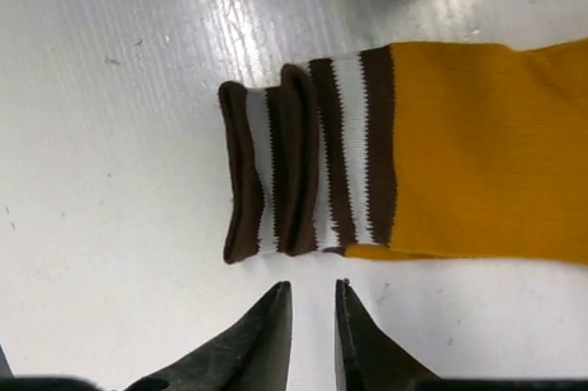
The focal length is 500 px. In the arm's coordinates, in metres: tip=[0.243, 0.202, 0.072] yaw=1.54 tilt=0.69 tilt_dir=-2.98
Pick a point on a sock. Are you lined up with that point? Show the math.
Sock: pixel (577, 153)
Going straight down, the gripper lands at: (340, 250)
Gap right in the picture ≈ 0.088 m
Gap up in the picture ≈ 0.041 m
Picture right, in the arm's axes = (cos(yaw), sin(yaw)) = (cos(1.54), sin(1.54)) = (0.031, 1.000)
Picture up, in the arm's axes = (-sin(yaw), cos(yaw)) = (-1.000, 0.031)
Move = gap right × picture right + gap up × picture up = 0.088 × (0.031, 1.000) + 0.041 × (-1.000, 0.031) = (-0.038, 0.089) m
New position = tip + move = (0.243, 0.202) + (-0.038, 0.089) = (0.205, 0.291) m
Length of the move = √((-0.038)² + 0.089²) = 0.097 m
Lined up (within 0.02 m)? 0.097 ≥ 0.02, so no
